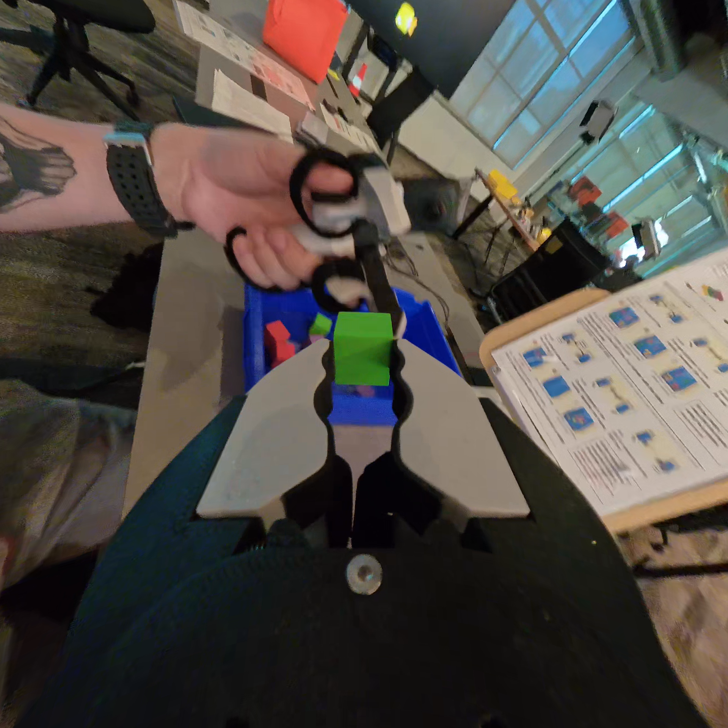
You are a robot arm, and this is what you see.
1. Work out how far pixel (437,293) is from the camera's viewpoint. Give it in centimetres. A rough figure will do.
approx. 84 cm
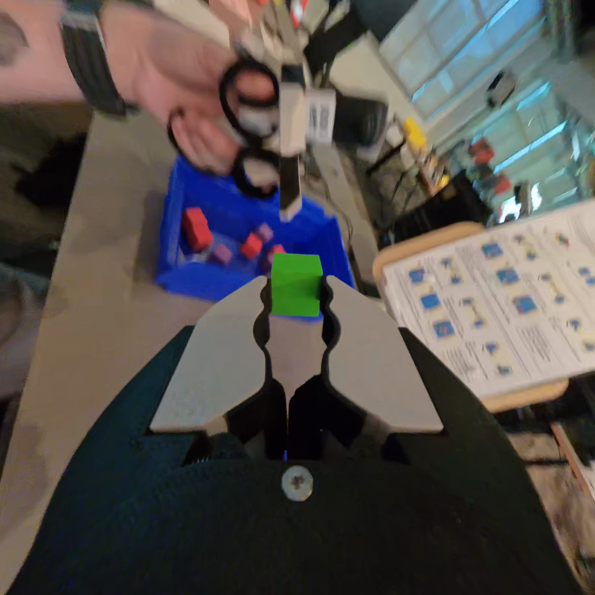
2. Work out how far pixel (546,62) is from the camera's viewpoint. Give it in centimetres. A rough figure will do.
approx. 451 cm
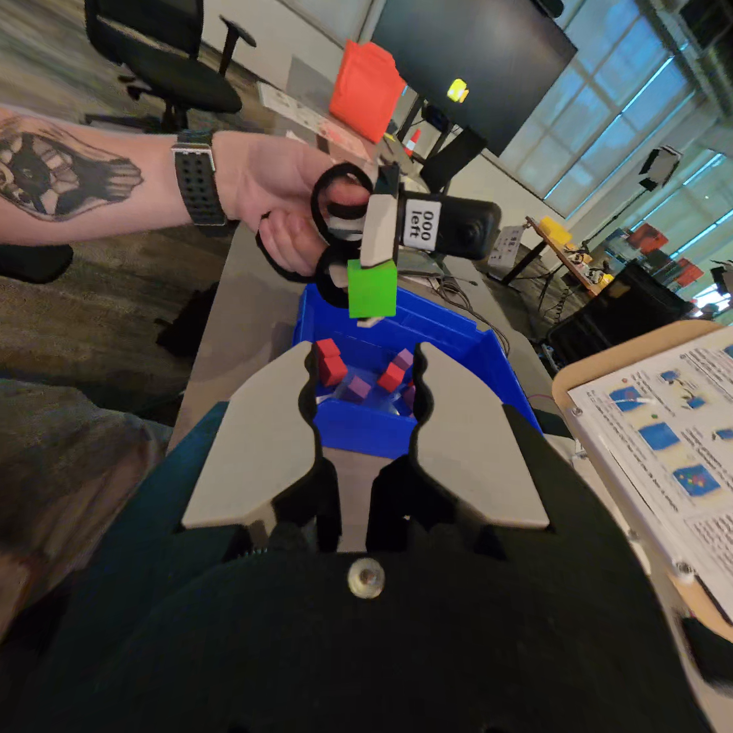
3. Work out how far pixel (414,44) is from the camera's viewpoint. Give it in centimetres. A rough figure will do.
approx. 264 cm
